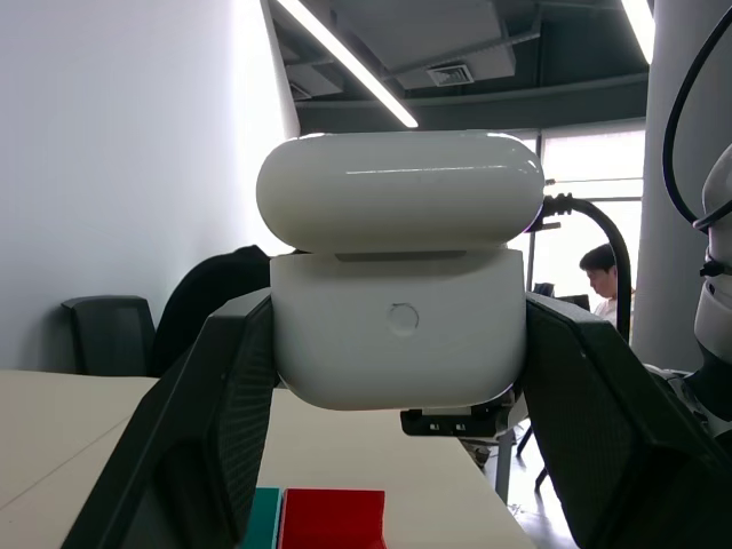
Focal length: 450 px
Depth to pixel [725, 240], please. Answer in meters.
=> around 0.259 m
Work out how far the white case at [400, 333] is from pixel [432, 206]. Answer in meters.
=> around 0.025 m
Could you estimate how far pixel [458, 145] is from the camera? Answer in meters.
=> around 0.077 m
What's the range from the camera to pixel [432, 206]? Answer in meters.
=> around 0.075 m
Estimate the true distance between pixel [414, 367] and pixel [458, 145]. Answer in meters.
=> around 0.041 m
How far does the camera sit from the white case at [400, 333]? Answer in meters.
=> around 0.086 m
